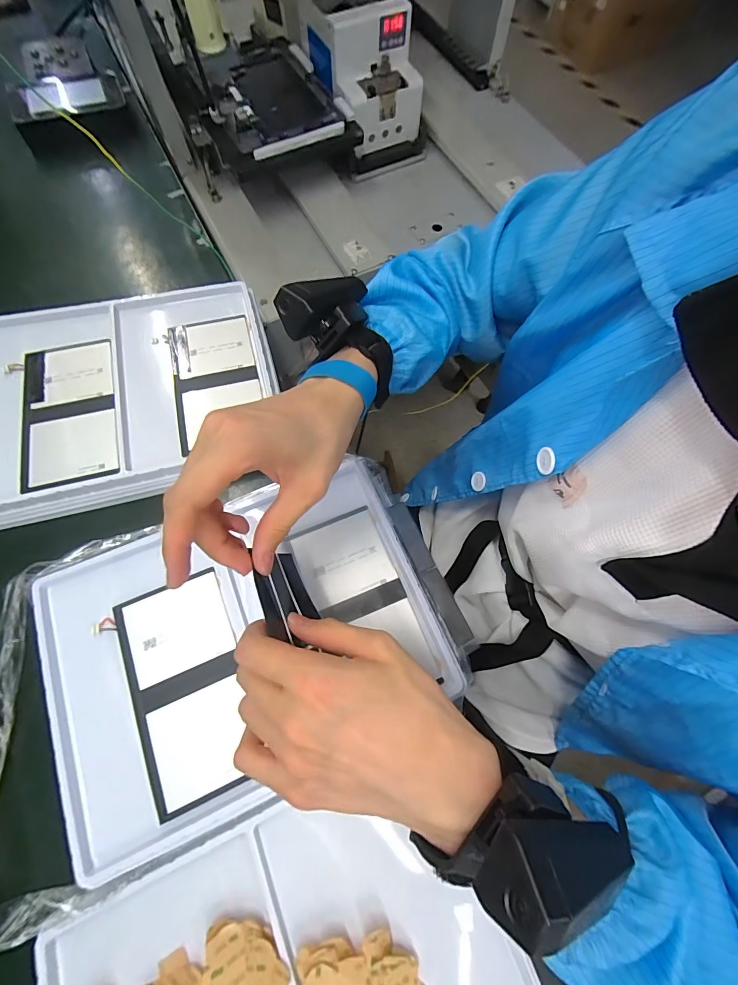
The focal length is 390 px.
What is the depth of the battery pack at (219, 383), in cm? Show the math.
Opposite edges: (168, 329), (187, 454)
Actual span ≈ 14.5 cm
Span in pixels = √((187 − 168)² + (454 − 329)²) = 126 px
Depth = focal length × actual span ÷ span in pixels = 390 × 14.5 ÷ 126 = 44.9 cm
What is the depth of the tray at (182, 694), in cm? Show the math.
Opposite edges: (57, 786), (450, 633)
Actual span ≈ 37.8 cm
Span in pixels = √((450 − 57)² + (786 − 633)²) = 422 px
Depth = focal length × actual span ÷ span in pixels = 390 × 37.8 ÷ 422 = 34.9 cm
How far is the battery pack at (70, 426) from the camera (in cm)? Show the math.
Opposite edges: (58, 347), (73, 483)
Actual span ≈ 14.5 cm
Span in pixels = √((73 − 58)² + (483 − 347)²) = 137 px
Depth = focal length × actual span ÷ span in pixels = 390 × 14.5 ÷ 137 = 41.3 cm
